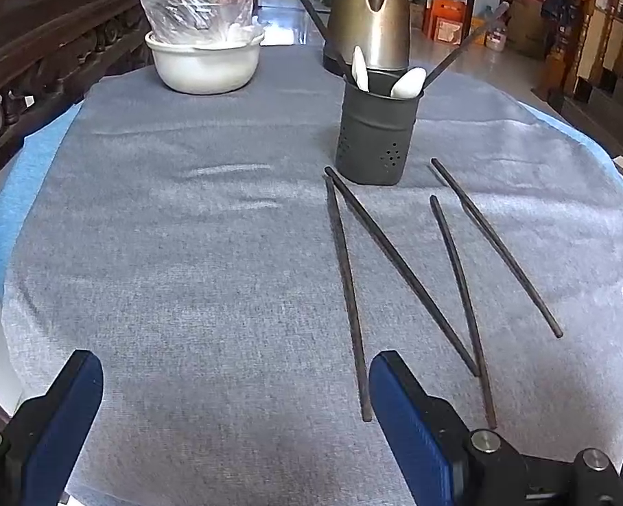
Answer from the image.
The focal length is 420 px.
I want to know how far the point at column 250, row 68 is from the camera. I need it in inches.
Around 22.7 inches

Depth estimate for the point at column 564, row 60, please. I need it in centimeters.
Around 260.4 centimeters

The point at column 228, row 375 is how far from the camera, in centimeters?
Around 25.3 centimeters

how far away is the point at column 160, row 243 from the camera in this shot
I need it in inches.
Around 13.0 inches

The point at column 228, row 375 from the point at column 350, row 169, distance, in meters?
Around 0.255 meters

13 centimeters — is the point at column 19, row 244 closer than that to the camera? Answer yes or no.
No

